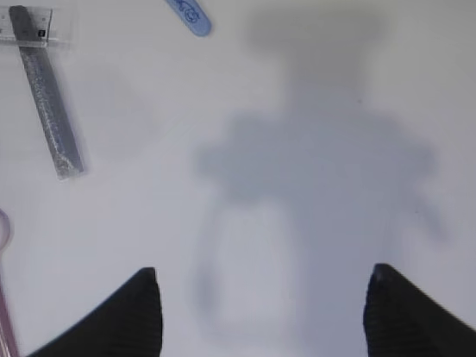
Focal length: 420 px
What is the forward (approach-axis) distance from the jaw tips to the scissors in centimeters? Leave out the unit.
13.4
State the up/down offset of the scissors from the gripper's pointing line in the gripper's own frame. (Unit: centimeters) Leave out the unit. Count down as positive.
14.7
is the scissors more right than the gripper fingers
No.
